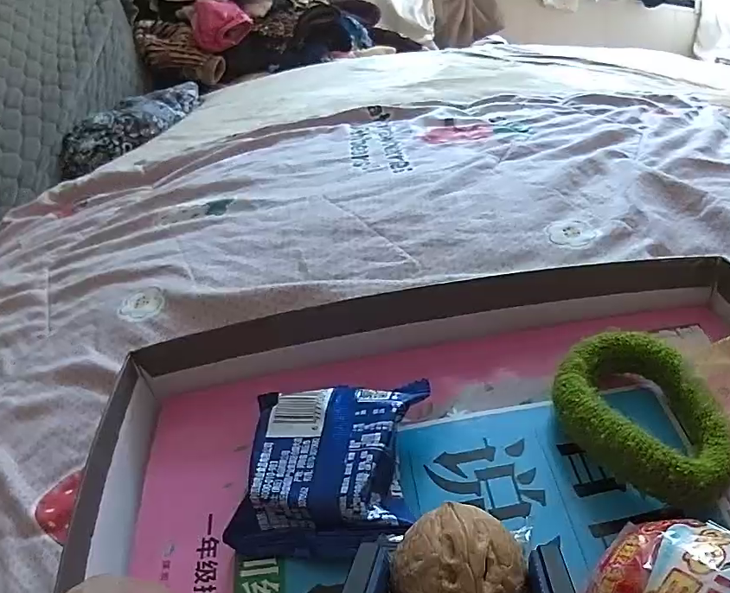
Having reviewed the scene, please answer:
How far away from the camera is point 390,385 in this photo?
0.756ft

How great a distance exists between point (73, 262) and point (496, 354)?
38.2 cm

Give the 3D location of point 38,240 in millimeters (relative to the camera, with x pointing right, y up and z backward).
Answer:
(-364, 83, -516)

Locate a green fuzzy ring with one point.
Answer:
(645, 424)

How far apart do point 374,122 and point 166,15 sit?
4.105ft

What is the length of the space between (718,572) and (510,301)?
16.9 centimetres

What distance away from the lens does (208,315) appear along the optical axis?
11.81 inches

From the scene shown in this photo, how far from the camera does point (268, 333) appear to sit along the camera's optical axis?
9.79 inches

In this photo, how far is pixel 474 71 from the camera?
96.7 centimetres

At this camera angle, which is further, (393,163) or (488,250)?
(393,163)

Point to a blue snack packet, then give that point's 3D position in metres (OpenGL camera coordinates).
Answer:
(325, 469), at (-0.014, -0.057, -0.172)

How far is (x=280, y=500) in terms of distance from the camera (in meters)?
0.166

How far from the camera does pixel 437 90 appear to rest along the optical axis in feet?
2.741

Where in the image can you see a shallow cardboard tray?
[144,382]

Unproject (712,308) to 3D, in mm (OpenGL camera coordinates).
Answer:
(177, 2, -235)

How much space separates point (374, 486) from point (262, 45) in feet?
5.209

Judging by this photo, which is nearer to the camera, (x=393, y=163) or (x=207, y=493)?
(x=207, y=493)

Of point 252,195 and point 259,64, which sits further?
point 259,64

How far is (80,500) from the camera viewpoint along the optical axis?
0.177 metres

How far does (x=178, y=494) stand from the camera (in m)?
0.203

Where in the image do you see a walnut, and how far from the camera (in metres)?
[458,589], 0.097 metres
